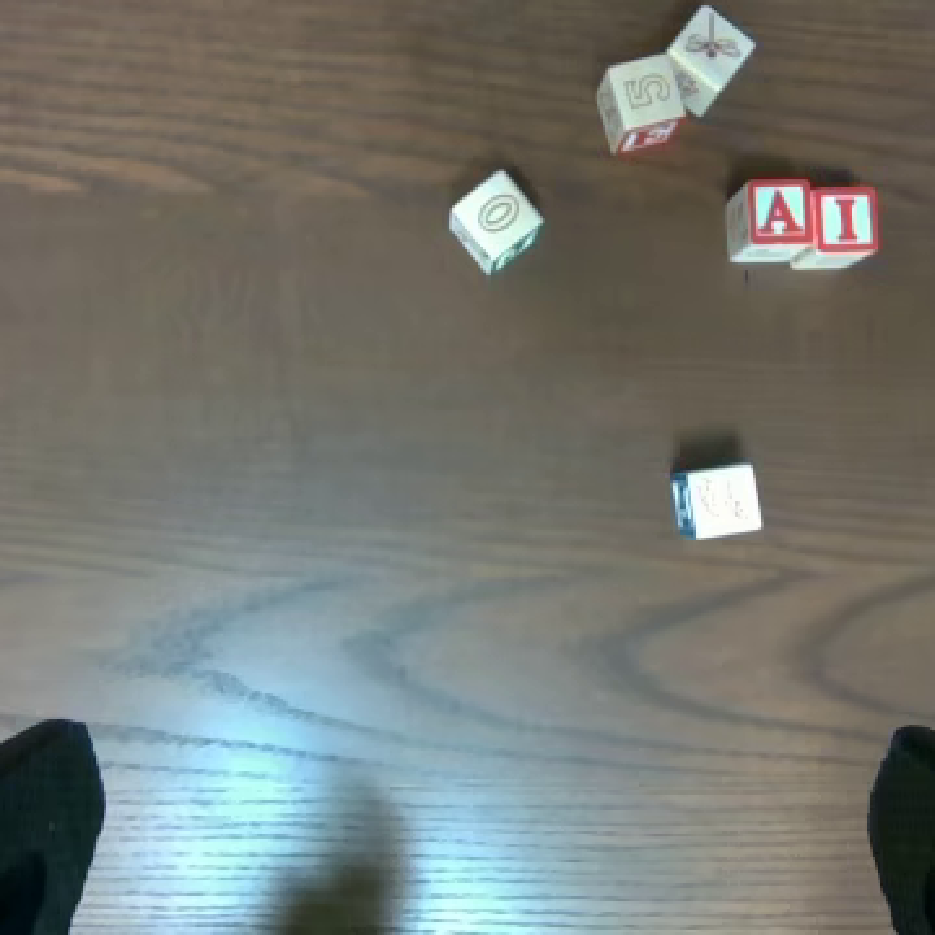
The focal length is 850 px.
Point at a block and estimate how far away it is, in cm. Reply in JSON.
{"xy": [492, 216], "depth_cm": 37.4}
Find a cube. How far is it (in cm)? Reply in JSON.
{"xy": [642, 112], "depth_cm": 37.8}
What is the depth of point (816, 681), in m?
0.407
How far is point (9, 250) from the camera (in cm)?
39.2
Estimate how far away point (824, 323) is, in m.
0.412
